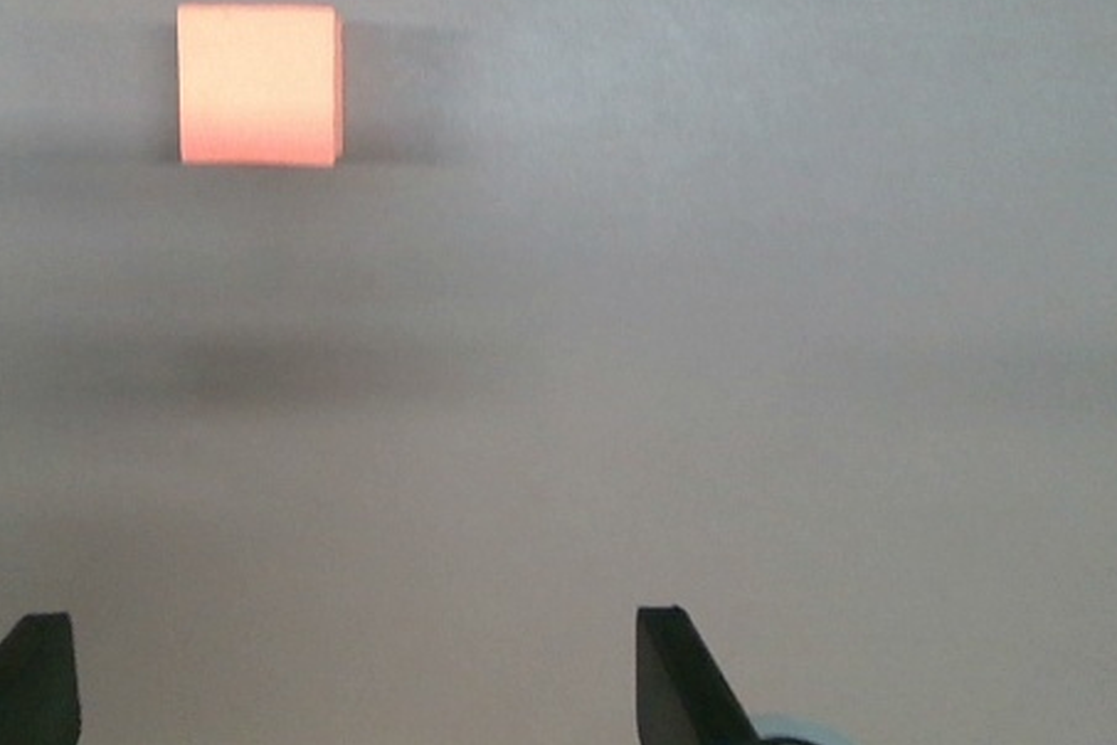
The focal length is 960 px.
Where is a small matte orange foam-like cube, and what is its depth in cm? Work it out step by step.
Pixel: (257, 65)
Edges: (181, 86), (341, 86)
Apparent size = 341 - 181 = 160 px
True size: about 6.1 cm
Depth = focal length * true size / apparent size = 960 * 6.1 / 160 = 36.6 cm
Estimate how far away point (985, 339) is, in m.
0.439
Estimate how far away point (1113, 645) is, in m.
0.464
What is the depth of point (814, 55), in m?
0.418
